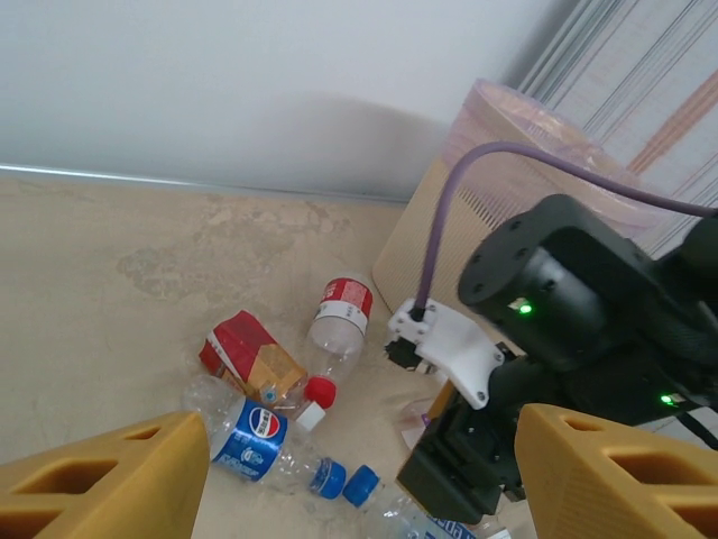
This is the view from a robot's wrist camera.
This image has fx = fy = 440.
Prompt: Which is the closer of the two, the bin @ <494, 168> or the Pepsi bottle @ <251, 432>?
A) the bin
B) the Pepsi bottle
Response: B) the Pepsi bottle

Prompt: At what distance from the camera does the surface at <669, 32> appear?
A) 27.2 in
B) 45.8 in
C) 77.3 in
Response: A) 27.2 in

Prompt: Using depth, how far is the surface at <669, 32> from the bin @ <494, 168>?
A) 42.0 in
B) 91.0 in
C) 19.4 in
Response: C) 19.4 in

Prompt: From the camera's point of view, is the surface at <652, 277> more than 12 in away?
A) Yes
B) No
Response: B) No

